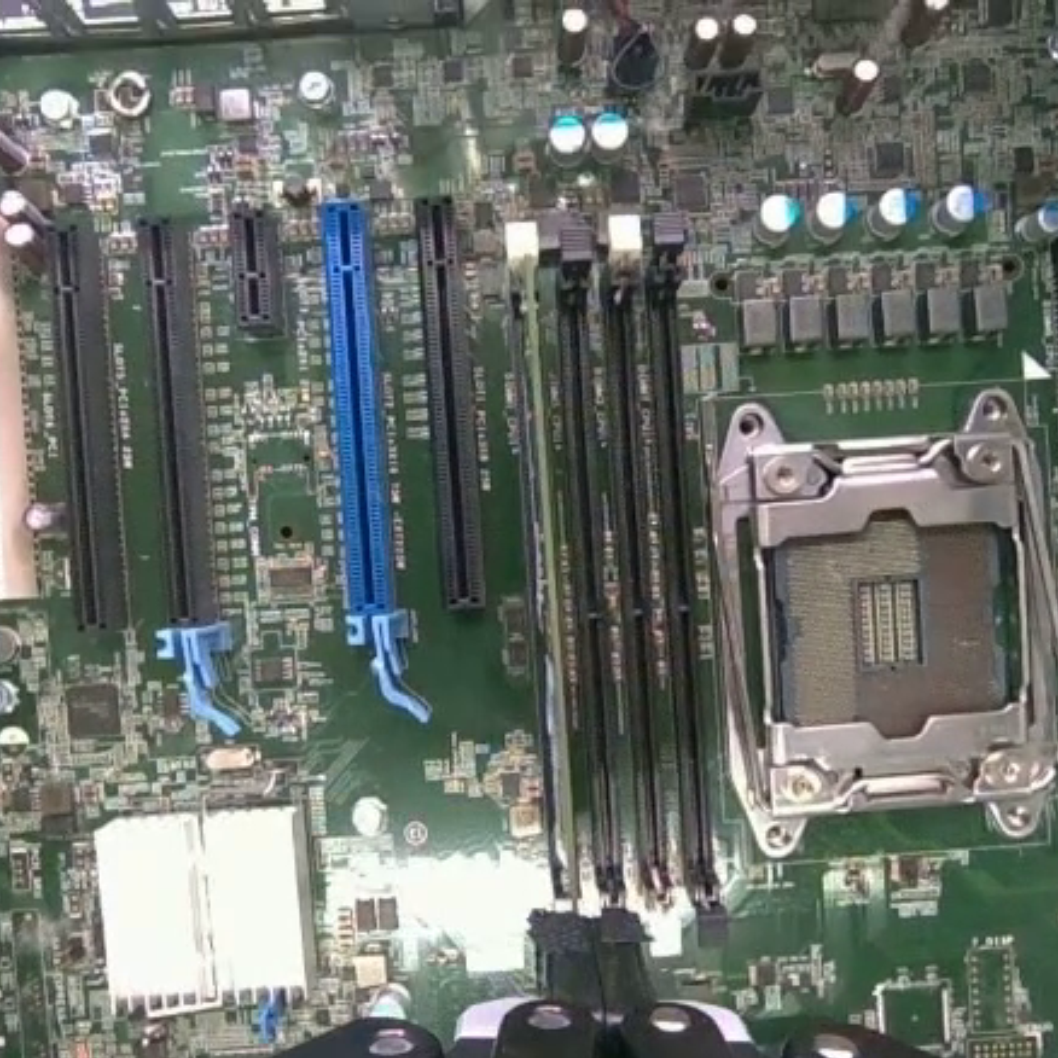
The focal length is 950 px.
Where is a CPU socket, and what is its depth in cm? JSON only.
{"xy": [899, 670], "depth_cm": 21.6}
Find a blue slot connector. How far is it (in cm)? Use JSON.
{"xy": [375, 617], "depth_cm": 20.5}
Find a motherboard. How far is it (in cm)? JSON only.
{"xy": [535, 457], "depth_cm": 21.6}
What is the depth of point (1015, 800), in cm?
21.9
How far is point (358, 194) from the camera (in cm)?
21.6
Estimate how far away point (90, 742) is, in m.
0.22
